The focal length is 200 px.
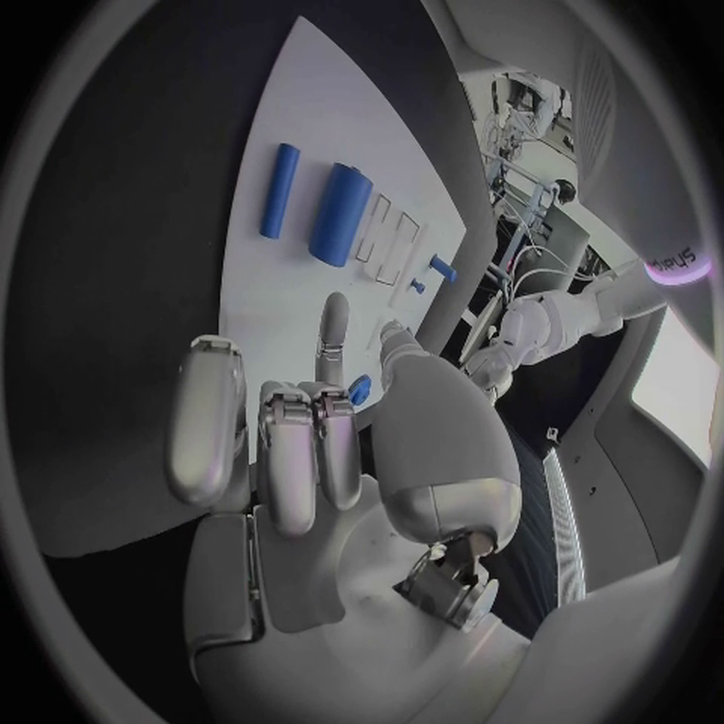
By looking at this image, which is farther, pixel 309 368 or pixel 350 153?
pixel 309 368

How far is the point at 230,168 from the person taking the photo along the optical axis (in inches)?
3.47

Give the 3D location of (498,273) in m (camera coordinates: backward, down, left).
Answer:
(-1.117, -0.470, -0.945)

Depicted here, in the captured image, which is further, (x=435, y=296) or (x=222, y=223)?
(x=435, y=296)

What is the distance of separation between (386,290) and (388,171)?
128mm

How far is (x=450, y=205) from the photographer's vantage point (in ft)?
0.860

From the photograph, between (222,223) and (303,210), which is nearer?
(222,223)

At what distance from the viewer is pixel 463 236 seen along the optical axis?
0.345 m

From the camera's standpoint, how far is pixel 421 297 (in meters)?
0.348

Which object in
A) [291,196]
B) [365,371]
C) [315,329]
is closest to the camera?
[291,196]

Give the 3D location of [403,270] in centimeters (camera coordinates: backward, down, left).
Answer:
(-26.8, -10.2, -6.5)

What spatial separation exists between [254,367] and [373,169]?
0.184 meters

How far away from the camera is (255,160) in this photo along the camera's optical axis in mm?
93

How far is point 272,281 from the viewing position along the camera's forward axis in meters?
0.151

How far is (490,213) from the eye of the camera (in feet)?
1.280

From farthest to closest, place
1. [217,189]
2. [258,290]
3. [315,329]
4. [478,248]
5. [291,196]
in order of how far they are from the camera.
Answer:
[478,248], [315,329], [258,290], [291,196], [217,189]

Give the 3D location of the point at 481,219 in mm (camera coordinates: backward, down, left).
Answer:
(-372, -262, -287)

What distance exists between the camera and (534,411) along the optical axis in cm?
243.9

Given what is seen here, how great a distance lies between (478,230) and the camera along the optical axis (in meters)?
0.388

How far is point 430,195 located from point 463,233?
17.0cm

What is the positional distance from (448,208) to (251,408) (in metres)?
0.348

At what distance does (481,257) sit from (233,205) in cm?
61.9

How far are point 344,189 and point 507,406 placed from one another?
357.9 cm
